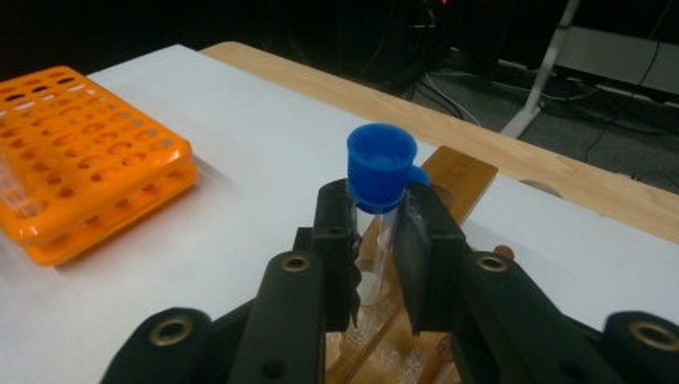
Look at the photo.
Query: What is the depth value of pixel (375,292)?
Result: About 10.7 centimetres
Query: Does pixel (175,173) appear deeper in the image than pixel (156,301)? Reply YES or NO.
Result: YES
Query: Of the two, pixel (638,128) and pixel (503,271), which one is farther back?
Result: Pixel (638,128)
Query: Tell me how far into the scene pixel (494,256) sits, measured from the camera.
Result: About 7.2 centimetres
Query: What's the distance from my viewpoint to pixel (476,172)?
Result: About 19.0 centimetres
